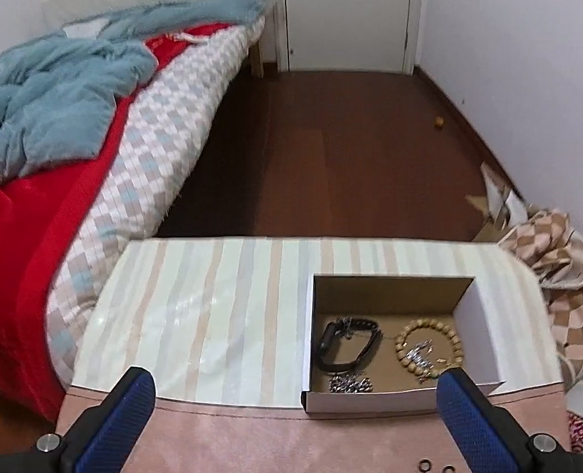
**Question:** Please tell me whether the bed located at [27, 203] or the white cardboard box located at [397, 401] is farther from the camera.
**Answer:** The bed

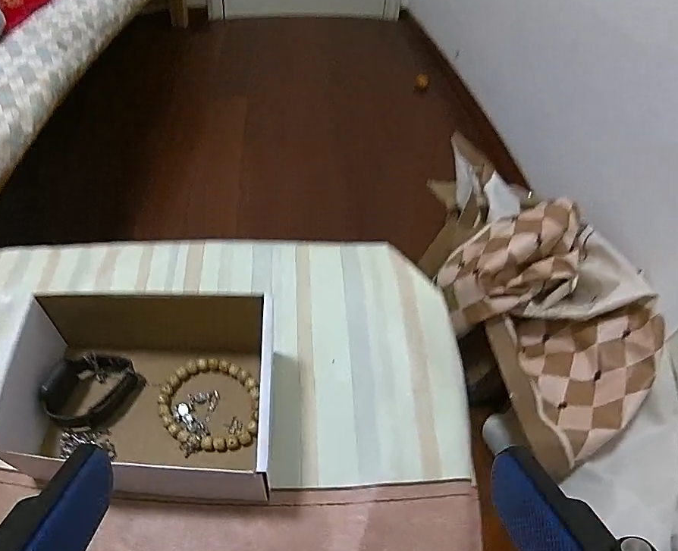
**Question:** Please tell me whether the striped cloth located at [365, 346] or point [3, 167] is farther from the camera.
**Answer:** Point [3, 167]

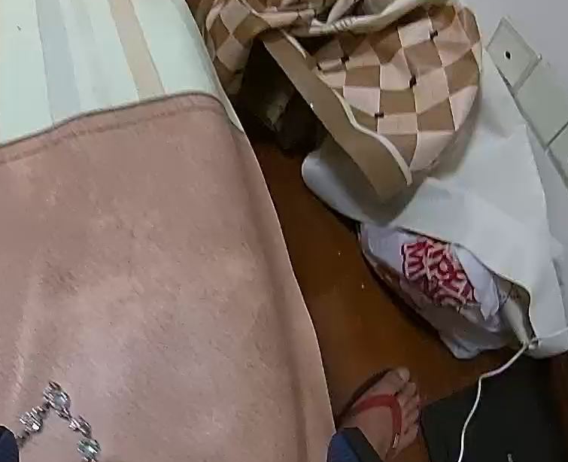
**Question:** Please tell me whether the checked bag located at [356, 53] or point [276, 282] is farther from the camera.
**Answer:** The checked bag located at [356, 53]

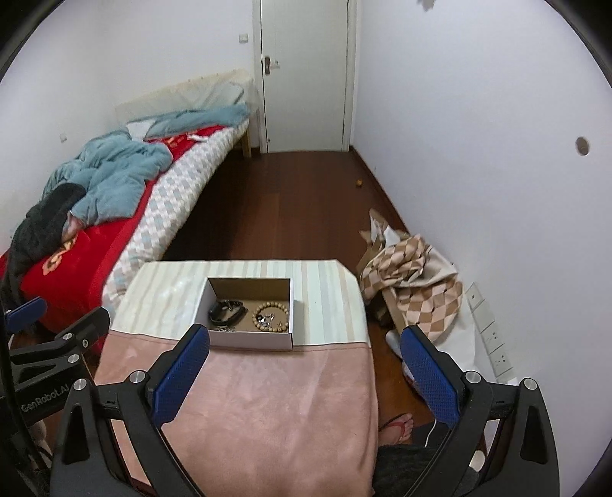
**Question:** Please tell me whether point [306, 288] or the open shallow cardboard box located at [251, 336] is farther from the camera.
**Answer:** Point [306, 288]

